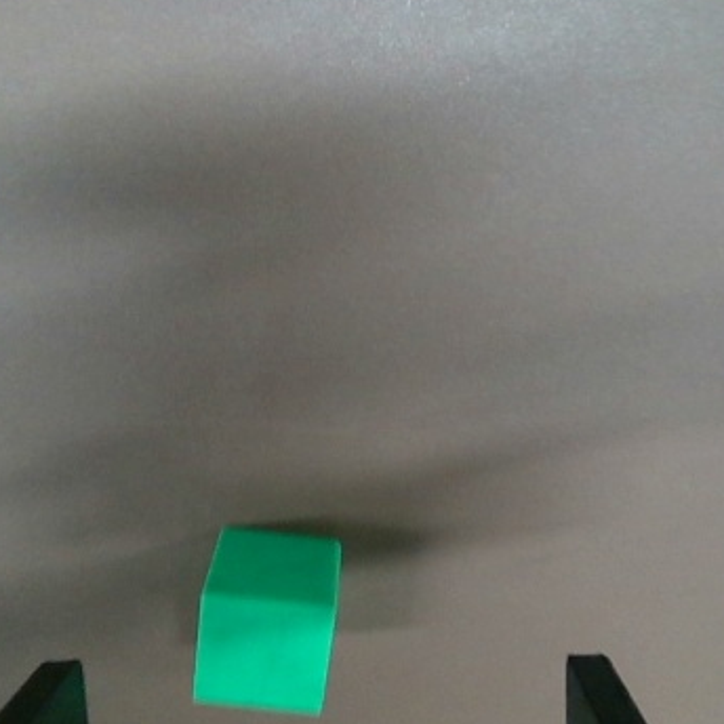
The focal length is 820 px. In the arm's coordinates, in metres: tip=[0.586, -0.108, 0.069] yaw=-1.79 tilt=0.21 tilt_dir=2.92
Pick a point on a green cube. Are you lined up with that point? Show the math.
Green cube: at (272, 592)
Going straight down, the gripper lands at: (342, 483)
Offset right in the image ~ -0.019 m
Offset up in the image ~ -0.020 m
Image right, in the arm's axes = (cos(yaw), sin(yaw)) = (cos(-1.79), sin(-1.79)) = (-0.217, -0.976)
Image up, in the arm's axes = (-sin(yaw), cos(yaw)) = (0.976, -0.217)
Move = offset right * image right + offset up * image up = -0.019 * (-0.217, -0.976) + (-0.020) * (0.976, -0.217) = (-0.015, 0.023) m
Goal = tip + move = (0.586, -0.108) + (-0.015, 0.023) = (0.571, -0.085) m
Length of the move = sqrt((-0.015)**2 + 0.023**2) = 0.027 m
Lined up (within 0.02 m)? 0.027 >= 0.02, so no
